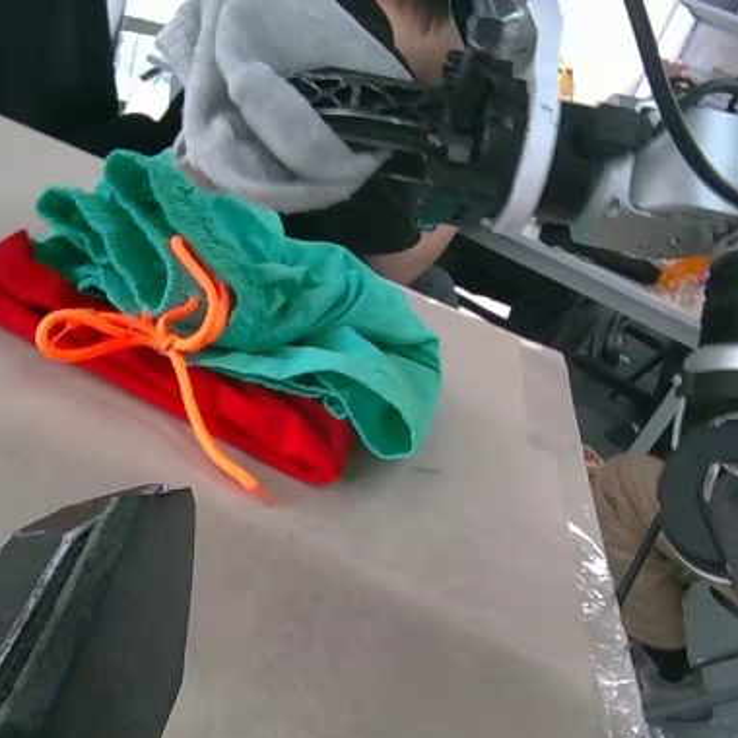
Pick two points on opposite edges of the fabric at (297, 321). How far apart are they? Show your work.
Physical span ≈ 21.4 cm
Endpoints: (55, 188), (438, 399)
Span in the image = √((438 - 55)² + (399 - 188)²) = 437 px
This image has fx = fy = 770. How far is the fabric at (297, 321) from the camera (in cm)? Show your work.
Depth = focal length · physical span / span in the image = 770 · 21.4 / 437 = 37.7 cm
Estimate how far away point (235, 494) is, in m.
0.32
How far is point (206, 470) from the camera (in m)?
0.33
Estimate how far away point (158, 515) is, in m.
0.08
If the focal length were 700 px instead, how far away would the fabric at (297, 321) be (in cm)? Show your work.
Depth = focal length · physical span / span in the image = 700 · 21.4 / 437 = 34.3 cm
